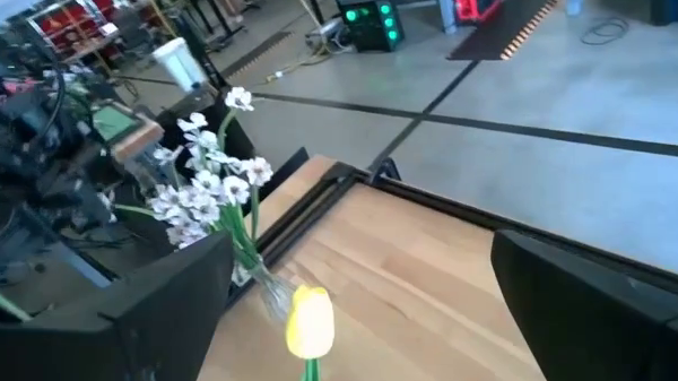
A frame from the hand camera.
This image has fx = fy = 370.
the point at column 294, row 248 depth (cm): 73.7
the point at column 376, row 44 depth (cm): 347.5
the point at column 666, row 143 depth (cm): 157.4
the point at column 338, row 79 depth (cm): 338.2
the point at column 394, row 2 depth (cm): 329.0
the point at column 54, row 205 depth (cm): 36.6
